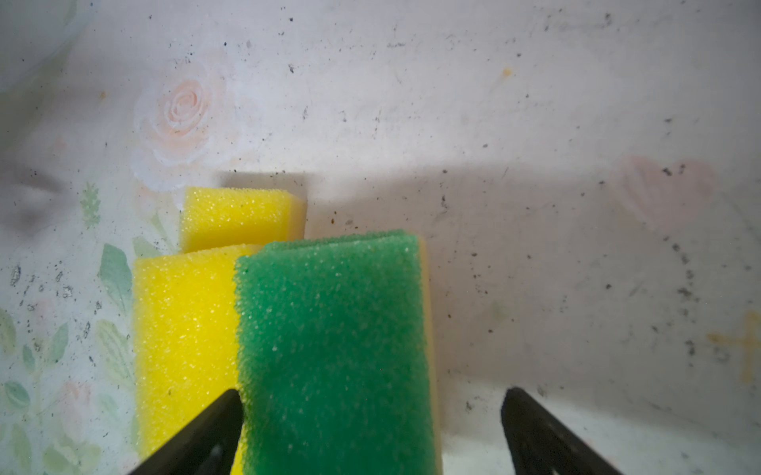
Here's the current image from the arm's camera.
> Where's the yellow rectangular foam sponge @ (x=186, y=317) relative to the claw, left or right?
I'm going with left.
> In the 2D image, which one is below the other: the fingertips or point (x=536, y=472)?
Point (x=536, y=472) appears below the fingertips in the 2D image.
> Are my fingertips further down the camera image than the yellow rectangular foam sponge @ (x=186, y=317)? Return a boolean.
True.
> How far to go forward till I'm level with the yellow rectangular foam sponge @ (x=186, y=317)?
Roughly 3.7 cm.
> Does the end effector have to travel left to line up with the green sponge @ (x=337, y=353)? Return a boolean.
true
